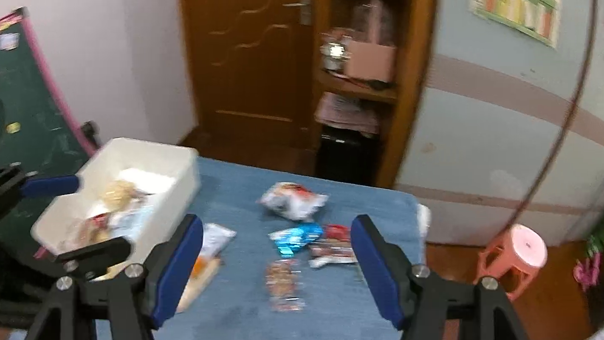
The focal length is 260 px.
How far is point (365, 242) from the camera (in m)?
0.10
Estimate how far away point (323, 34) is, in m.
1.22
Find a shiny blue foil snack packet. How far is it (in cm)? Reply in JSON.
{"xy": [291, 241], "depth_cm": 40.4}
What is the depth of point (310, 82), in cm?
146.0
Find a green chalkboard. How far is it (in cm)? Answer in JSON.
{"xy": [59, 149], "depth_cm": 60.2}
